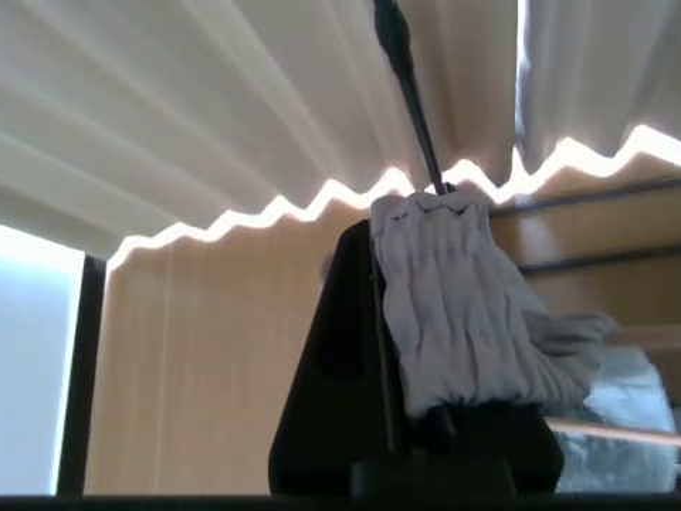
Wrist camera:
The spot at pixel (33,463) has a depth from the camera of 1.4 meters.
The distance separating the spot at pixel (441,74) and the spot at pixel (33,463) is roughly 1.6 meters.
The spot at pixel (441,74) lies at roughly 0.9 meters from the camera.
